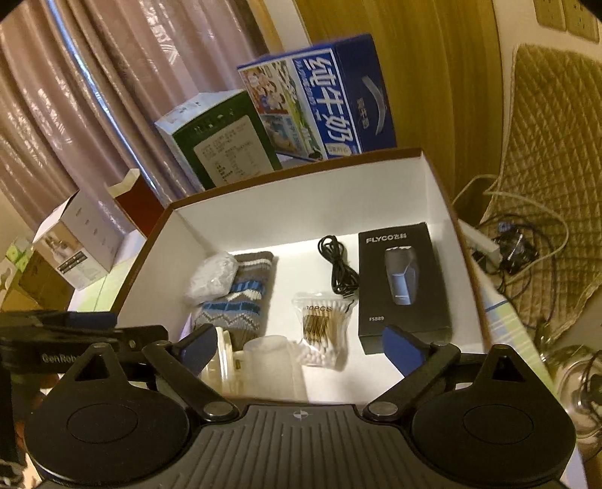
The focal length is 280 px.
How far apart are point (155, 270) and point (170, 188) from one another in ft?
3.93

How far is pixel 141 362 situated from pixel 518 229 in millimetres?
833

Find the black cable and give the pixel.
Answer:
(339, 271)

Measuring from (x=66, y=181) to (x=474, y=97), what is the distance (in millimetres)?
1817

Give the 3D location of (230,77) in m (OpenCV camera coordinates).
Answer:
(-0.328, -0.860, 1.090)

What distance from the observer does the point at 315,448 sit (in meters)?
0.04

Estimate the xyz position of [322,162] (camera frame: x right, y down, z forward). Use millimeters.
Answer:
(23, -106, 292)

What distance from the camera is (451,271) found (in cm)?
21.7

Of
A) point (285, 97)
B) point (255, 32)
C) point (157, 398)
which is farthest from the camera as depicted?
point (255, 32)

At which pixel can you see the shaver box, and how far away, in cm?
(403, 282), 24.7 cm

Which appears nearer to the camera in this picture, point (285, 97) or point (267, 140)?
point (267, 140)

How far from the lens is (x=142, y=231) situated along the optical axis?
1.596ft

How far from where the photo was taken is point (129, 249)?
22.56 inches

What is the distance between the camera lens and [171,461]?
0.125 ft

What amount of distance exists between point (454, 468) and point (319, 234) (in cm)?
34.7

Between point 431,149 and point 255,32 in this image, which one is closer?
point 431,149

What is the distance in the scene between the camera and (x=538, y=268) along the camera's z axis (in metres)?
0.53

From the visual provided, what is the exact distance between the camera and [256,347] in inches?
11.44

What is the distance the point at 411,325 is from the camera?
219 millimetres
